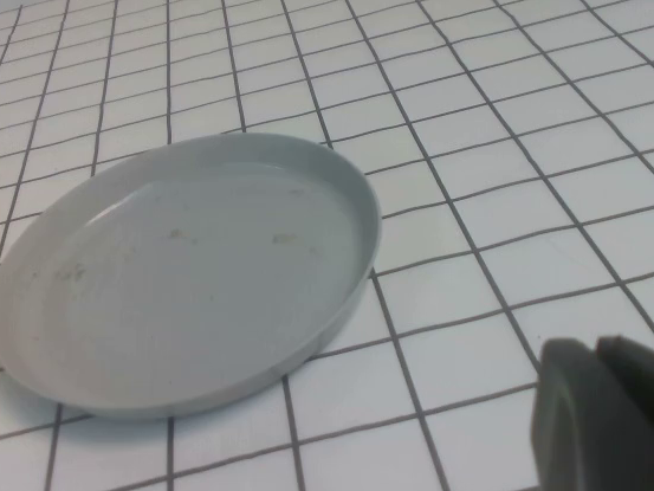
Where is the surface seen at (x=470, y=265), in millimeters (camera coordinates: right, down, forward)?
(65, 9, 328)

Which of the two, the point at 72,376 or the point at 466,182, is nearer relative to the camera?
the point at 72,376

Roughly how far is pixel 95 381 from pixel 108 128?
0.748 ft

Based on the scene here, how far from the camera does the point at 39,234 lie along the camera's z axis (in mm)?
380

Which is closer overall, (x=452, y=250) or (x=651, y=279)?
(x=651, y=279)

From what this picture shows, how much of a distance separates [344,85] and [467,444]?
28.0 cm

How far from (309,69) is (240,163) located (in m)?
0.12

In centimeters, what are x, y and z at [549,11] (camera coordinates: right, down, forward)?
(15.2, -16.0, 50.0)

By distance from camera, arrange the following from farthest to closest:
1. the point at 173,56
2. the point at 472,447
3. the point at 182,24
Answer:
the point at 182,24 → the point at 173,56 → the point at 472,447

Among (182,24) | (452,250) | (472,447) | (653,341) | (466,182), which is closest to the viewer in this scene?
(472,447)

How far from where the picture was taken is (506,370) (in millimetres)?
282

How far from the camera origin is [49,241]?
383 millimetres

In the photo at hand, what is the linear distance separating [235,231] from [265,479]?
146 millimetres

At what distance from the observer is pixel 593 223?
1.101 feet

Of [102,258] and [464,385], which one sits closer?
[464,385]

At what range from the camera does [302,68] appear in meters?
0.50

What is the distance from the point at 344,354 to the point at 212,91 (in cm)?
26.6

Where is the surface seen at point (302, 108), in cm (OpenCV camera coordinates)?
(-1.6, -8.8, 46.2)

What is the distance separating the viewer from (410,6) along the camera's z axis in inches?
21.46

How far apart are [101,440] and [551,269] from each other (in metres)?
0.20

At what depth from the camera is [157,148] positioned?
413mm

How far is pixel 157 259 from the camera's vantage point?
368mm

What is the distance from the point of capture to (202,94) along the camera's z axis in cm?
50.1
